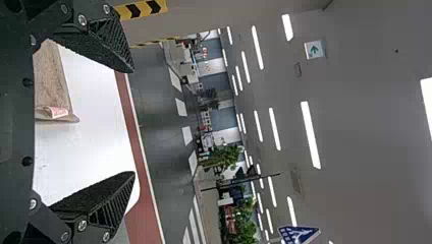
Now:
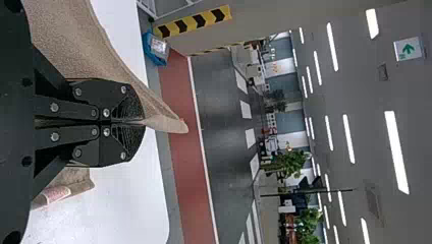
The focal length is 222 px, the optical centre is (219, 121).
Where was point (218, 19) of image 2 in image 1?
[154, 11]
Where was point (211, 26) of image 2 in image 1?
[146, 18]
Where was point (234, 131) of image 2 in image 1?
[172, 128]
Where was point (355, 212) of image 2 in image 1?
[282, 193]
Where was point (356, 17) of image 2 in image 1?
[274, 21]
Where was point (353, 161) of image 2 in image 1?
[279, 148]
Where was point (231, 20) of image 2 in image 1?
[168, 13]
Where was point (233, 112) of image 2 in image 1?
[170, 109]
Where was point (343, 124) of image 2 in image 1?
[269, 116]
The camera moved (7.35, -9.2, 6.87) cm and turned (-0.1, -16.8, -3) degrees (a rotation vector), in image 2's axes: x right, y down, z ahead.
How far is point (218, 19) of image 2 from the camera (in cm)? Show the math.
Match in image 1: (154, 11)
Lens distortion: small
Without the rotation = (154, 11) rotated by (0.1, 16.8, 3) degrees = (226, 13)
Disparity in x = 226 - 218 = 8 px, too small to triangulate
Estimated depth ≈ 206.3 cm
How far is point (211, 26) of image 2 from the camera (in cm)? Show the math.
Match in image 1: (146, 18)
Lens distortion: small
Without the rotation = (146, 18) rotated by (0.1, 16.8, 3) degrees = (219, 20)
Disparity in x = 219 - 211 = 8 px, too small to triangulate
Estimated depth ≈ 221.9 cm
